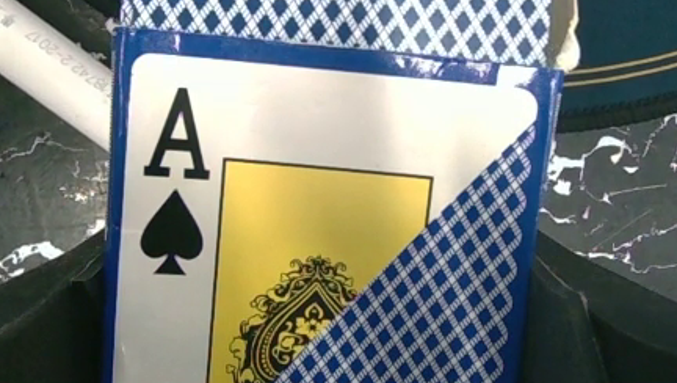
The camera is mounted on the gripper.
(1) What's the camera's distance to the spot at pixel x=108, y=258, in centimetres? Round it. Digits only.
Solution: 10
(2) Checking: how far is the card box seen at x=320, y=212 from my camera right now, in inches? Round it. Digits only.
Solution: 4
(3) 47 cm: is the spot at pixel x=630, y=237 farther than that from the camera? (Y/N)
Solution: N
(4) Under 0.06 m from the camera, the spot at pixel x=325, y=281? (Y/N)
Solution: N
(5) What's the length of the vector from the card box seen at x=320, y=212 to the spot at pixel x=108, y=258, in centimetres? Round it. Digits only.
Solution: 3
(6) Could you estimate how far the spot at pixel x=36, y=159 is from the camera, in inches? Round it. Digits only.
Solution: 11
